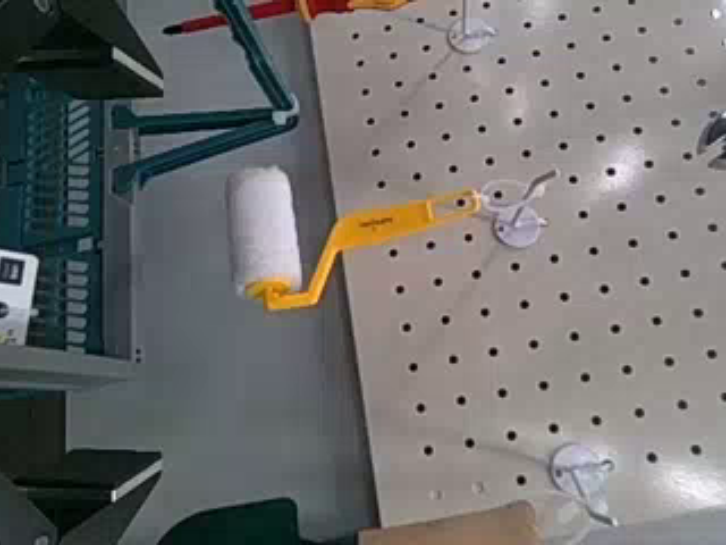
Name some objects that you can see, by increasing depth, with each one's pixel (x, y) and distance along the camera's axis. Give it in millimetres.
yellow paint roller: [266, 264]; 287 mm
white hook: [516, 225]; 365 mm

